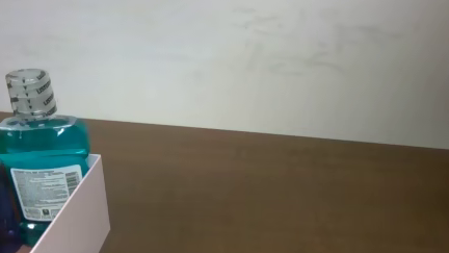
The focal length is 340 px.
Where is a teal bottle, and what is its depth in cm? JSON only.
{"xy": [40, 137], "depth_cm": 27.8}
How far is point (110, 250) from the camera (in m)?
0.345
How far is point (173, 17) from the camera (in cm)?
54.9
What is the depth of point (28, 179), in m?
0.296
